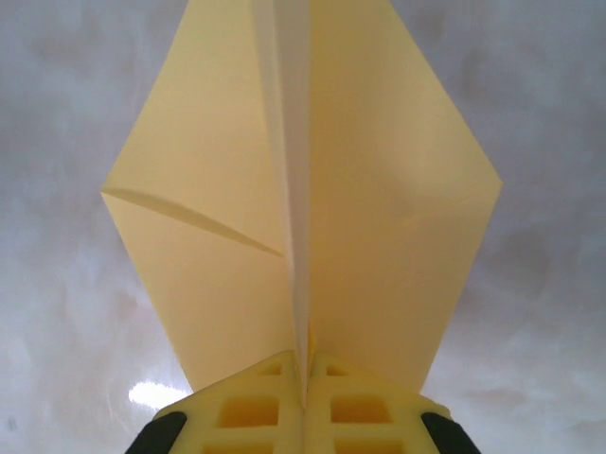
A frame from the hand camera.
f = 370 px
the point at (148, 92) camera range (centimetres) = 15.3
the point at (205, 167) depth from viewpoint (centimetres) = 8.8
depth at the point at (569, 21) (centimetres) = 13.9
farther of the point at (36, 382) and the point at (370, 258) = point at (36, 382)
